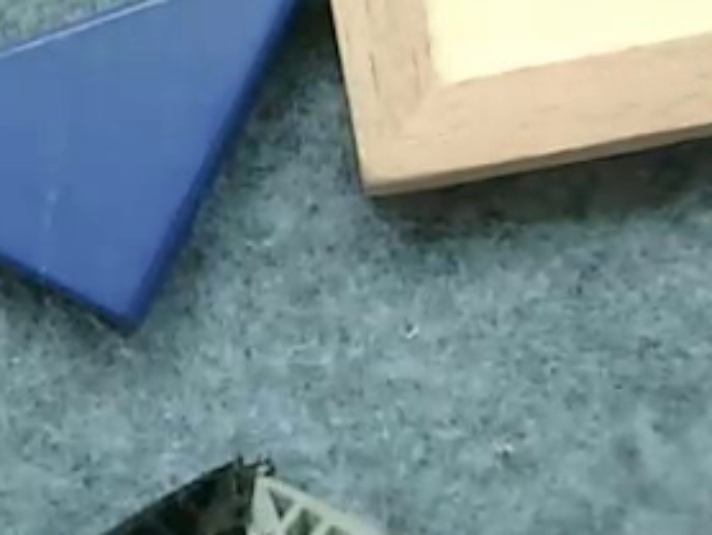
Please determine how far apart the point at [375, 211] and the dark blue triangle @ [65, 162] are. 3.6 cm
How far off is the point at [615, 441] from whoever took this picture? 13.2 cm
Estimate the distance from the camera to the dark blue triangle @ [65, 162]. 12.7 cm
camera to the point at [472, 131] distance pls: 12.7 cm
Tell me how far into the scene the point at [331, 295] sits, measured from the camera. 13.5 cm
